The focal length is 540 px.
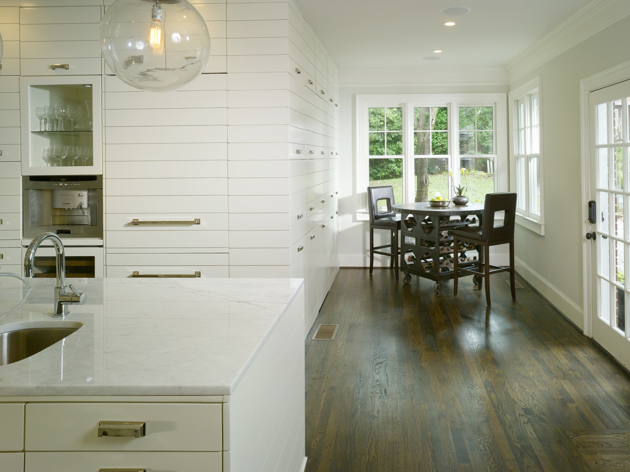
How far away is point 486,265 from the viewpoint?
5.21m

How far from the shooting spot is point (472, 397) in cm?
313

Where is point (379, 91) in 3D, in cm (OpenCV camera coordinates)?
(84, -189, 709)

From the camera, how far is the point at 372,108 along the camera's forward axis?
7188 mm

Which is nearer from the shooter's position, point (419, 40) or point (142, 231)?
point (142, 231)

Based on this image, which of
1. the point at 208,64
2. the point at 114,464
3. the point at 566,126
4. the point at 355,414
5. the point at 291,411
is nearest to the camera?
the point at 114,464

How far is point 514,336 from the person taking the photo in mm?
4250

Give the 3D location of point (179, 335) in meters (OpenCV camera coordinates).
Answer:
(-0.39, 0.29, 1.57)

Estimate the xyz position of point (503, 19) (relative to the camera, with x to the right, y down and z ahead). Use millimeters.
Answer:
(1556, -1788, 4451)

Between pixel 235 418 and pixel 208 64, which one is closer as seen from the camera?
pixel 235 418

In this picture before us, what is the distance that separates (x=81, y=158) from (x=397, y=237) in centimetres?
384

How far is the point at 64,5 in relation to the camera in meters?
3.65

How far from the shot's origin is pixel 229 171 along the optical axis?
3.63m

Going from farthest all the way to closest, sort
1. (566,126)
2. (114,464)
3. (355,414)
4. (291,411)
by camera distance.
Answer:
(566,126), (355,414), (291,411), (114,464)

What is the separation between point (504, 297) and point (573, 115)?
194cm

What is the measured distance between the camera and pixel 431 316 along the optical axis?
4877mm

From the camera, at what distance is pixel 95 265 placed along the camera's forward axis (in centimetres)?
379

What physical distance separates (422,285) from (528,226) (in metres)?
1.34

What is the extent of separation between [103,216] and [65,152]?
0.52m

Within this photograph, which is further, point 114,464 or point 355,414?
point 355,414

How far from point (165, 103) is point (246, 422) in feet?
9.15

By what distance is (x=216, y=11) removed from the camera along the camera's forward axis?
141 inches

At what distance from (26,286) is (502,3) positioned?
3.66m
